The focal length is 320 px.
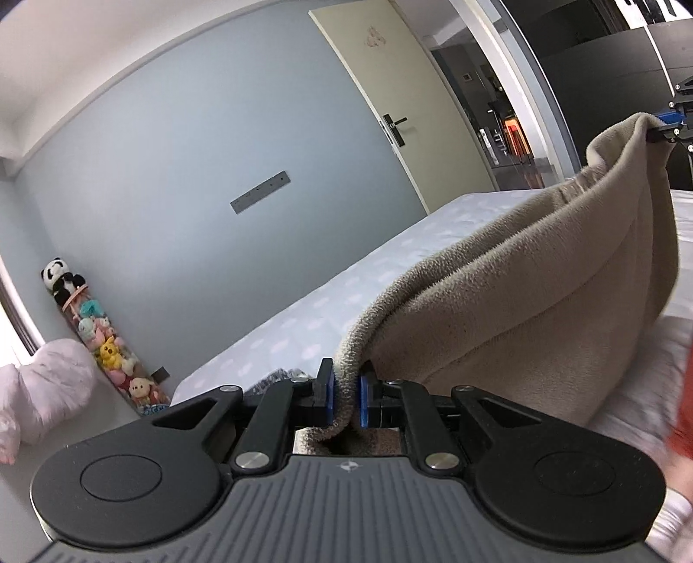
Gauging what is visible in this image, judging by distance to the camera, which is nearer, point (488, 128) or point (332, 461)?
point (332, 461)

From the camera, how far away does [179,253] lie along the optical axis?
185.2 cm

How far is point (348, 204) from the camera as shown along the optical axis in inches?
82.24

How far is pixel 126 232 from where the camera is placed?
1.70 meters

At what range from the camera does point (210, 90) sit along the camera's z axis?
167.2cm

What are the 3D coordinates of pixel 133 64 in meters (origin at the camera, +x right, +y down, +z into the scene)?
(-1.495, -1.548, 1.387)

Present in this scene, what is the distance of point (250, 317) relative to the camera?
2048mm

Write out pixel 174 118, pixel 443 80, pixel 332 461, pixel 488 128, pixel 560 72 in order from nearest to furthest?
1. pixel 332 461
2. pixel 560 72
3. pixel 174 118
4. pixel 443 80
5. pixel 488 128

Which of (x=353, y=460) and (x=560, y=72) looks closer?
(x=353, y=460)

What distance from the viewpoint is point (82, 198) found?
60.07 inches

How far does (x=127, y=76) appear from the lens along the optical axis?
1.44m

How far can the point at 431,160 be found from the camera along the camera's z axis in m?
2.09

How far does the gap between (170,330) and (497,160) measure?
158.59 inches

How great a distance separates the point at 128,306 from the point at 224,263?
0.75 m

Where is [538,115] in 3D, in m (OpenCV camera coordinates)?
(1.149, -1.082, 1.525)

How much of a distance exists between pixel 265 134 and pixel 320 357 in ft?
5.36

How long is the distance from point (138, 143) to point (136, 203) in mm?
407
